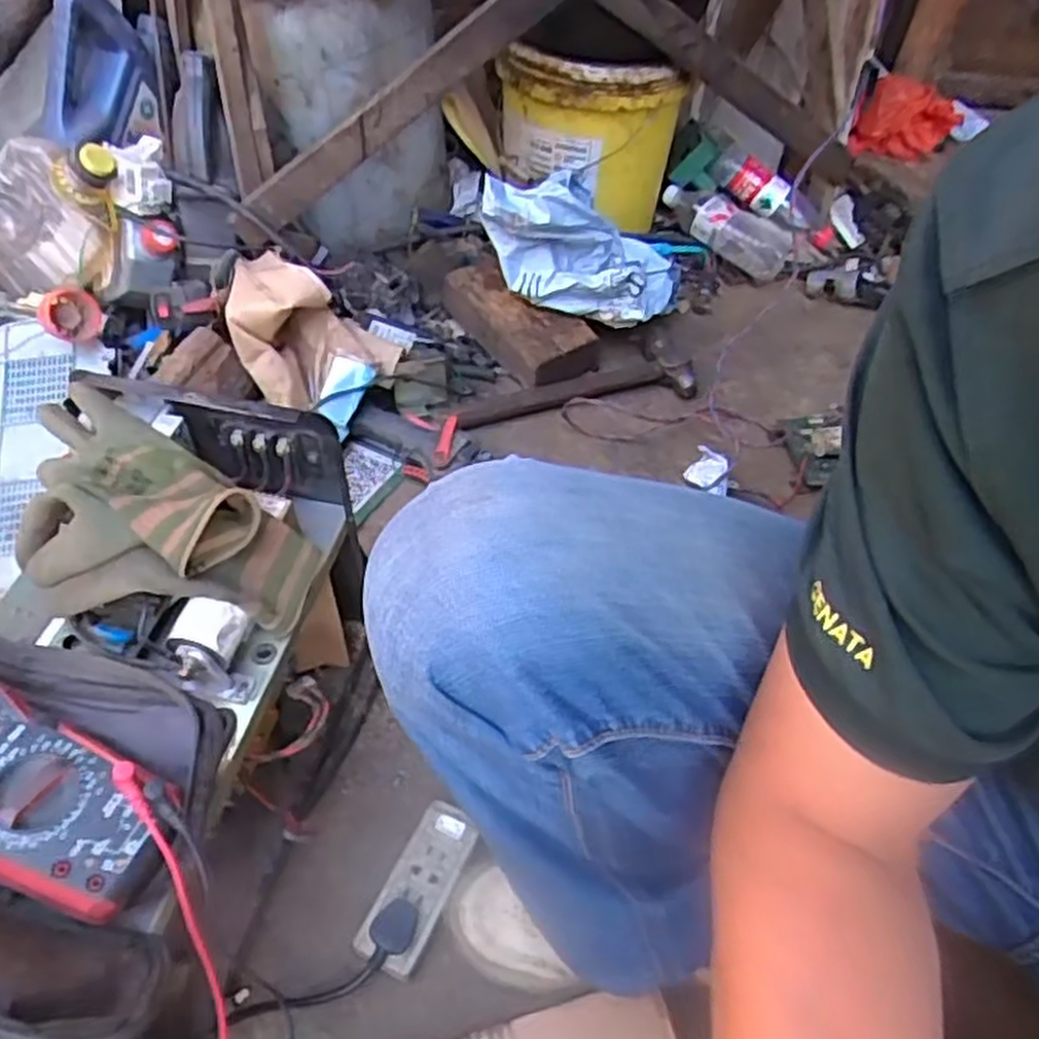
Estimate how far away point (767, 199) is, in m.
1.27
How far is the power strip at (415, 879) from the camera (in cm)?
66.4
